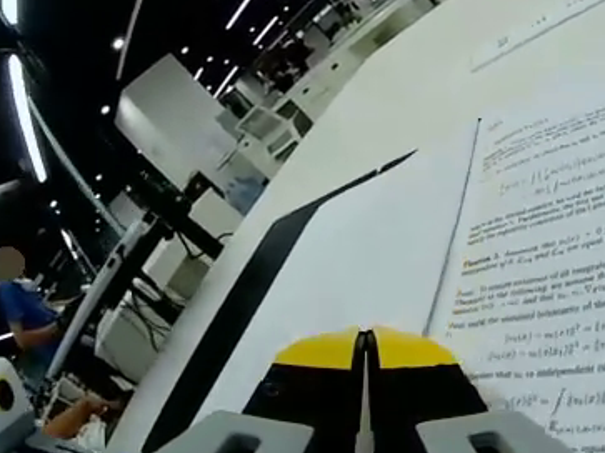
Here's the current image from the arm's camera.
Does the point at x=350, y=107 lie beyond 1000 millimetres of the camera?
nope
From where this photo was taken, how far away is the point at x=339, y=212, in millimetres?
roughly 295 millimetres
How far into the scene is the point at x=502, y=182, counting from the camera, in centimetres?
roughly 14.5 centimetres
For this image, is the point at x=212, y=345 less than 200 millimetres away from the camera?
nope
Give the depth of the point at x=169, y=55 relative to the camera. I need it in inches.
roughly 175.9 inches
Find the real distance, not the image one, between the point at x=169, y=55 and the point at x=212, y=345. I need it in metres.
roughly 5.227 metres
